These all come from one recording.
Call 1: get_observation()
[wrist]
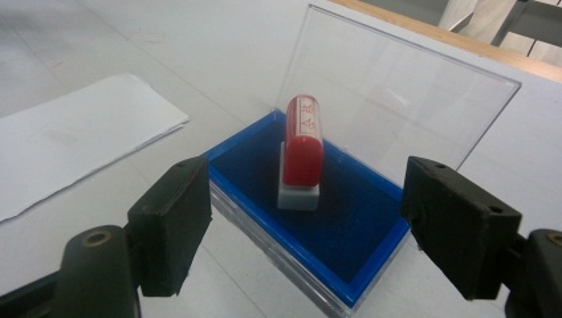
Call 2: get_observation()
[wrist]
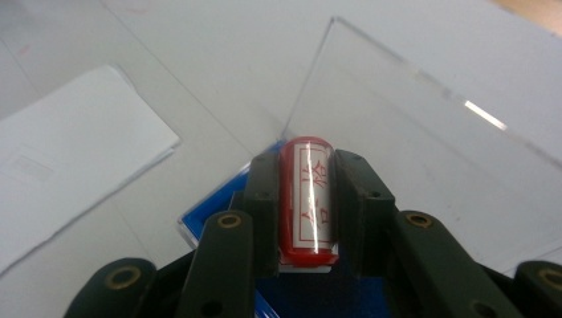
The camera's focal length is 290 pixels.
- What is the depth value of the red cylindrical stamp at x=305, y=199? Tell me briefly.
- Maybe 9.5 centimetres.
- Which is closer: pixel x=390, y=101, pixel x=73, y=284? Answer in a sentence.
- Pixel x=73, y=284 is in front.
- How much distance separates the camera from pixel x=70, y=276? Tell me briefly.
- Approximately 16.7 centimetres.
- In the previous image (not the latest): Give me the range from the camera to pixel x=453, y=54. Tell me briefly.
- 35.4 centimetres, roughly.
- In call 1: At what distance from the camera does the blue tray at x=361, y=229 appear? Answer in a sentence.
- Its depth is about 16.7 centimetres.
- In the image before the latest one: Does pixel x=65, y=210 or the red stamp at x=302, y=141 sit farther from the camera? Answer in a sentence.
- It would be pixel x=65, y=210.
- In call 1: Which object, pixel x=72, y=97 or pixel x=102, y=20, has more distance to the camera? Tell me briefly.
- Pixel x=102, y=20, by depth.
